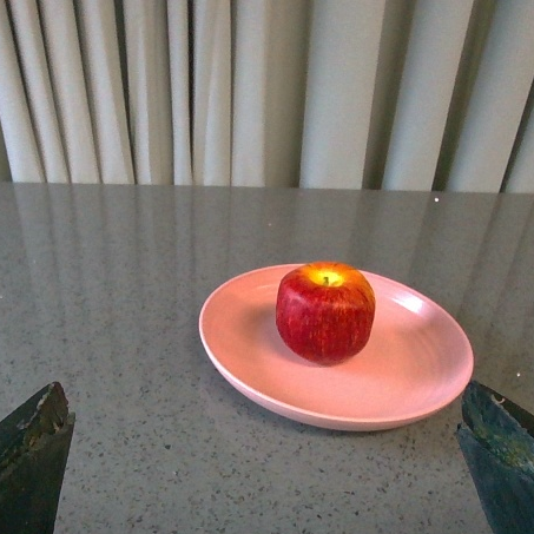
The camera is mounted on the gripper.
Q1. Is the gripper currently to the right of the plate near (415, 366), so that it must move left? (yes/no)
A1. No

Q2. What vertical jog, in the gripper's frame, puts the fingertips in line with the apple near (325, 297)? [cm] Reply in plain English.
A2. The up/down offset of the apple near (325, 297) from the tool axis, in gripper coordinates, is 8.8 centimetres down.

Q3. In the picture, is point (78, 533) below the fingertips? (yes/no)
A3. Yes.

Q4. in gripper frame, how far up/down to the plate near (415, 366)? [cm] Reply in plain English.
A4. The up/down offset of the plate near (415, 366) from the tool axis, in gripper coordinates, is 14.5 centimetres down.

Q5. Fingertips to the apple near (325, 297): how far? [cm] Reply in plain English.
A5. Measured from the fingertips, the apple near (325, 297) is 21.4 centimetres away.

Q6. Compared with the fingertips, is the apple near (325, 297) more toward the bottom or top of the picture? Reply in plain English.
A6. The apple near (325, 297) is nearer the top of the picture than the fingertips.

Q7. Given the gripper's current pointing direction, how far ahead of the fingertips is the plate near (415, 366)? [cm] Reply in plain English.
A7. The plate near (415, 366) lies ahead of the gripper tips, along the gripper axis, by 18.5 centimetres.

